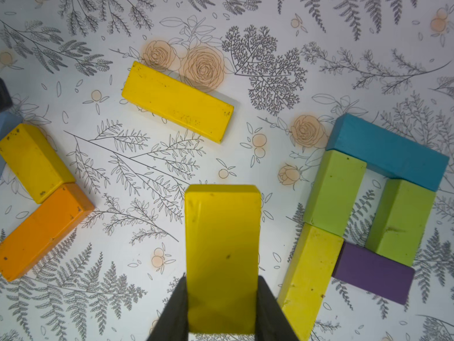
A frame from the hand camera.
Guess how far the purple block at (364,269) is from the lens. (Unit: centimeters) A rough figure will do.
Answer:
16
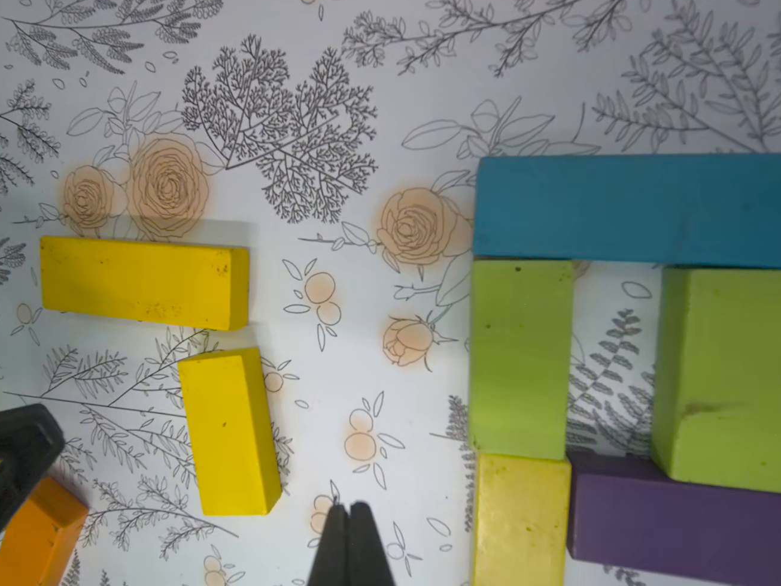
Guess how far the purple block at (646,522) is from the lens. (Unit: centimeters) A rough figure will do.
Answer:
12
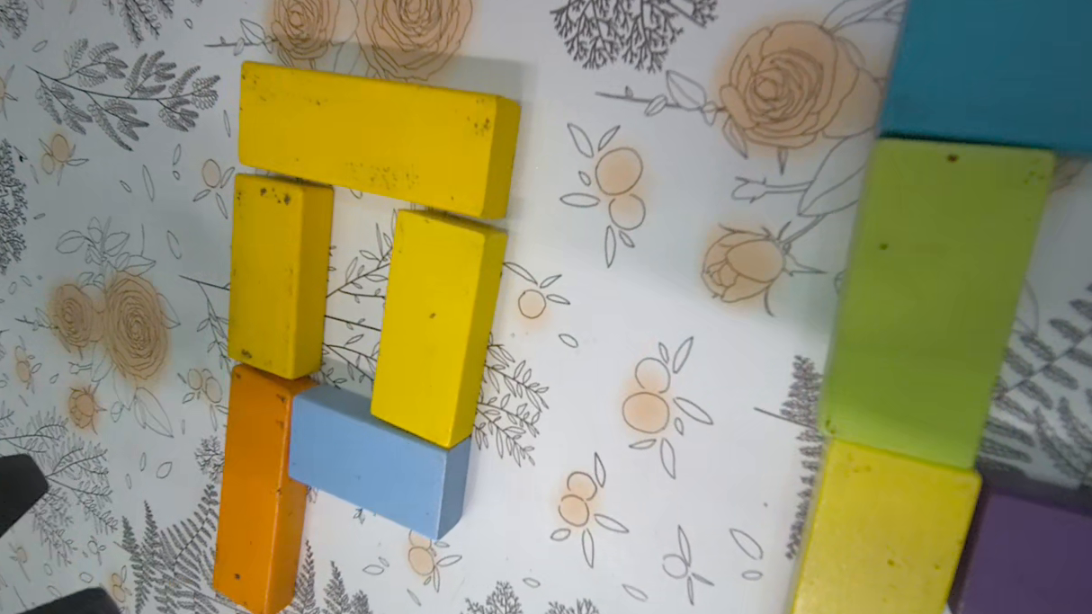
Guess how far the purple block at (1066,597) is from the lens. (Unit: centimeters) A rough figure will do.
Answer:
12
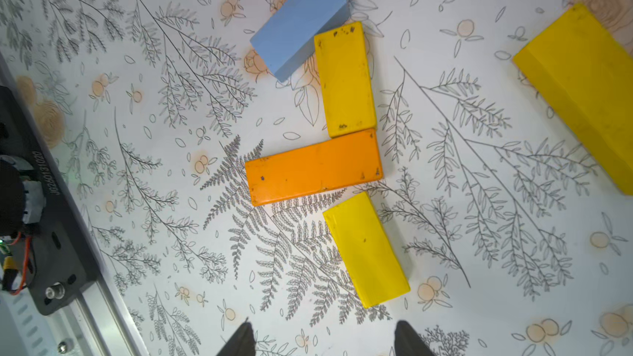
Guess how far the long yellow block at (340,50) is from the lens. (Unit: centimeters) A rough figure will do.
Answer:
15
